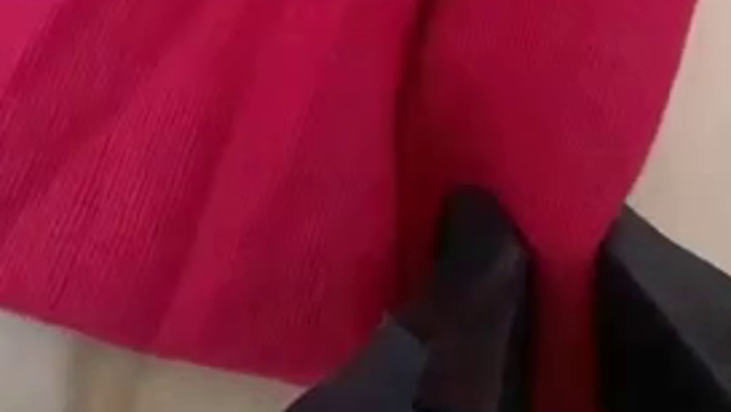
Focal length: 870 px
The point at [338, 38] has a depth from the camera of 119 millimeters.
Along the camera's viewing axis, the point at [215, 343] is 116 millimeters out.
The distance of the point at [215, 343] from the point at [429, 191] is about 34 millimeters.
